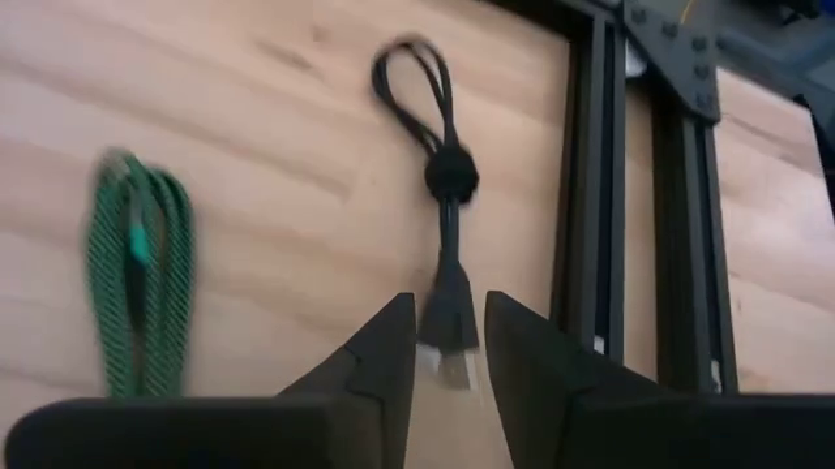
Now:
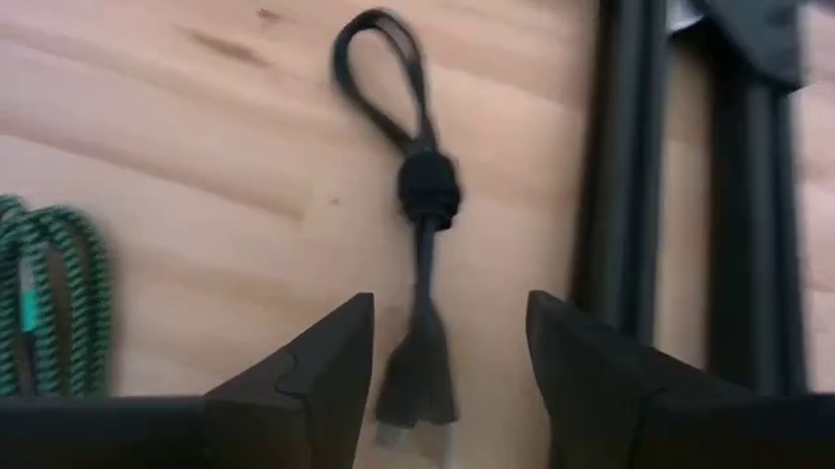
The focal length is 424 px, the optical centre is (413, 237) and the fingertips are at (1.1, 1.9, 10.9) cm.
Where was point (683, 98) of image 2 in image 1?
[635, 129]
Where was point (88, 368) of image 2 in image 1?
[181, 301]
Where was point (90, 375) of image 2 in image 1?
[181, 311]
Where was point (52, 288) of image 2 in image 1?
[157, 235]
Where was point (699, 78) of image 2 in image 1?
[646, 115]
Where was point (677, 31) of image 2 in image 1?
[631, 78]
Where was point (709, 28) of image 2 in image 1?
[650, 77]
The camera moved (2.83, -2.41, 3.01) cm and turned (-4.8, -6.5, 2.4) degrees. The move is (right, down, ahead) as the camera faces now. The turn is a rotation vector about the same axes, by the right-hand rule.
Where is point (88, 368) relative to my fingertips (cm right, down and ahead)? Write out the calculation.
Match in image 1: (181, 301)
Lens distortion: small
Corrected for the turn = (181, 301) rotated by (4.8, 6.5, -2.4) degrees = (244, 271)
Disparity in x = 244 − 88 = 156 px
Pixels from centre = 244 − 413 = -169 px
Depth = (focal length × move right − pixels from centre × move ahead) ÷ disparity = (424 × 2.83 − (-169) × 3.01) ÷ 156 = (1199.92 − (-508.69)) ÷ 156 = 1708.61 ÷ 156 = 11.0 cm
Right of the camera ≈ -8.6 cm
Down from the camera ≈ 3.4 cm
Offset = (right, down, depth) − fingertips = (-8.6, 3.4, 11.0) − (1.1, 1.9, 10.9) = (-9.7, 1.5, 0.1) cm
Between the fingers? no
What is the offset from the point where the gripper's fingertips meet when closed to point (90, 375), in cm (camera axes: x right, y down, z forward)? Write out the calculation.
Match in image 1: (181, 311)
Lens distortion: small
Corrected for the turn = (181, 311) rotated by (4.8, 6.5, -2.4) degrees = (245, 280)
Disparity in x = 245 − 90 = 155 px
Pixels from centre = 245 − 413 = -168 px
Depth = (focal length × move right − pixels from centre × move ahead) ÷ disparity = (424 × 2.83 − (-168) × 3.01) ÷ 155 = (1199.92 − (-505.68)) ÷ 155 = 1705.6 ÷ 155 = 11.0 cm
Right of the camera ≈ -8.5 cm
Down from the camera ≈ 3.7 cm
Offset = (right, down, depth) − fingertips = (-8.5, 3.7, 11.0) − (1.1, 1.9, 10.9) = (-9.6, 1.8, 0.1) cm
Between the fingers? no
